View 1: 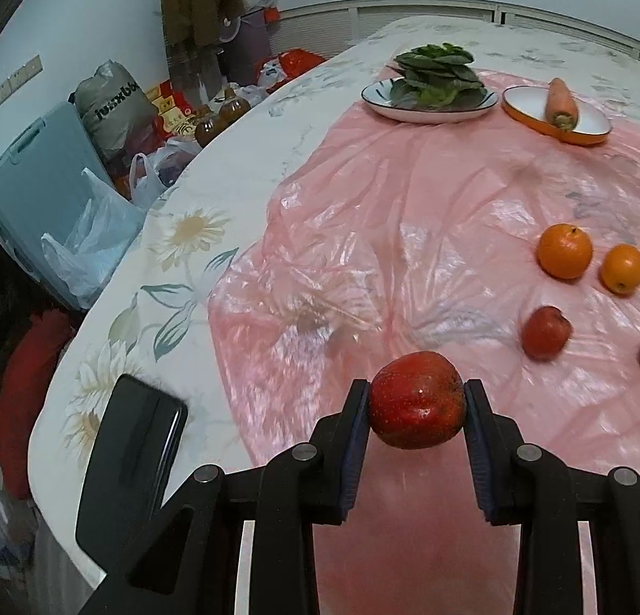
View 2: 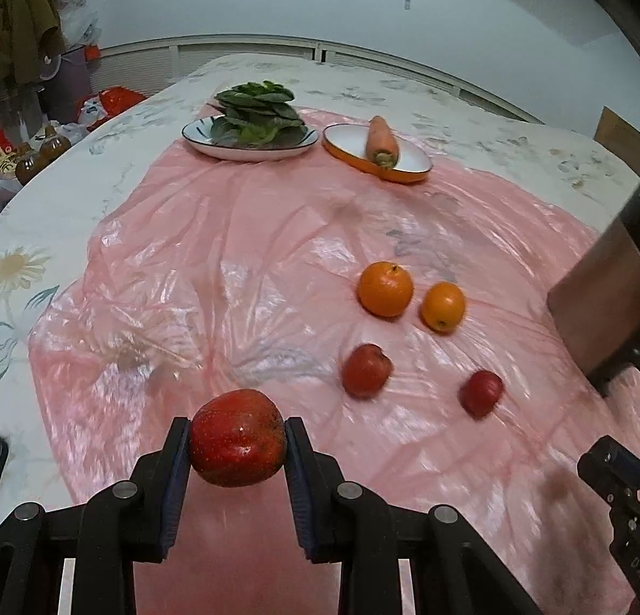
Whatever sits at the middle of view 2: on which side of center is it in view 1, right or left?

right

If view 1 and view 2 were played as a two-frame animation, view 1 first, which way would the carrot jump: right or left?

left

